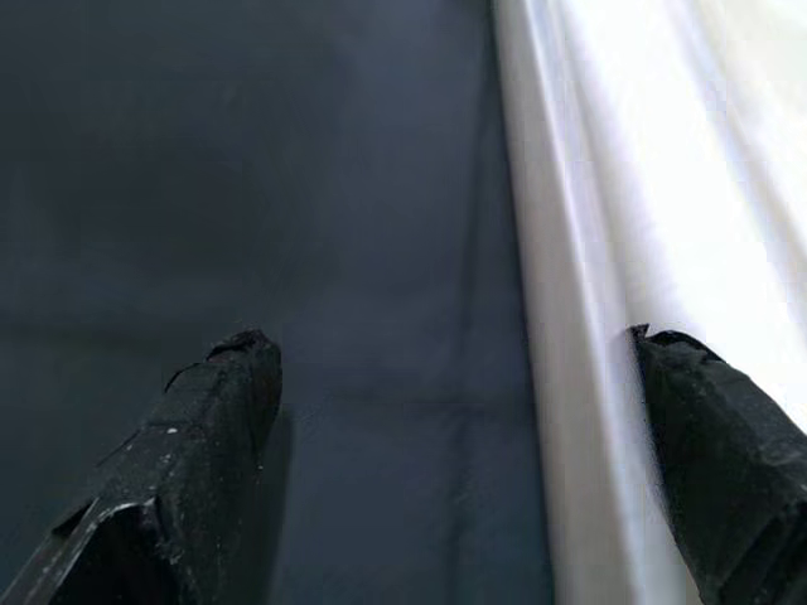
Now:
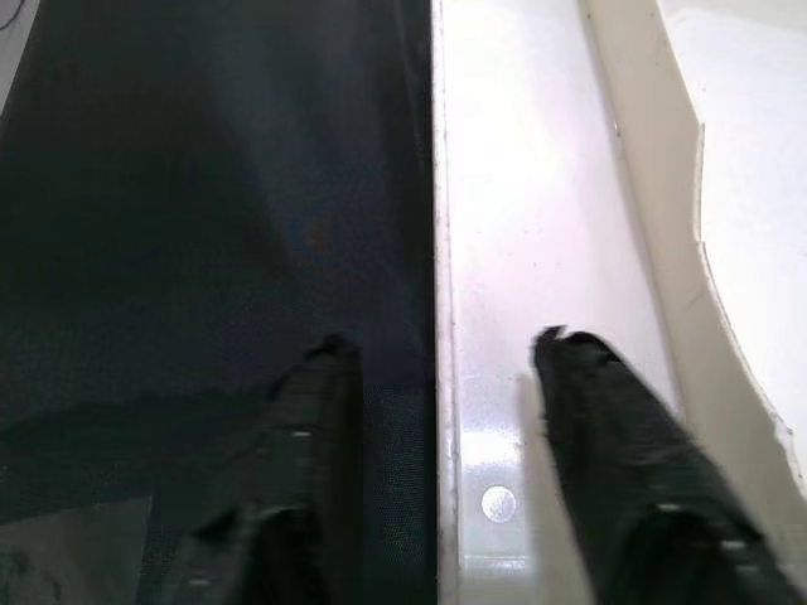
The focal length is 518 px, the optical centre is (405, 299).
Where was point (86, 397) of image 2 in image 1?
out of view
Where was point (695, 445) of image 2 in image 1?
on the gripper
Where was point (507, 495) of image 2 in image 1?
out of view
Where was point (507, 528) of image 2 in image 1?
out of view
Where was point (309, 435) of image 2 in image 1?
on the gripper
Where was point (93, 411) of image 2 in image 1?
out of view
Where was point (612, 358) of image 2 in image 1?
on the gripper
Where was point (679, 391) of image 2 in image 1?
out of view
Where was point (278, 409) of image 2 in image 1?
on the gripper
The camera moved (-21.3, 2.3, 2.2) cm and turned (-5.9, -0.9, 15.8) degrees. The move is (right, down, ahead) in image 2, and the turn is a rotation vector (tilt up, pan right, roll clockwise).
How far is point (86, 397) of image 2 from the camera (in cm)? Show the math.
Match in image 1: out of view, so can't triangulate
Depth by eye ~ 12.2 cm
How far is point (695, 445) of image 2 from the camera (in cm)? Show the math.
Match in image 1: it moves with the camera, so can't triangulate
Depth by eye ~ 6.8 cm
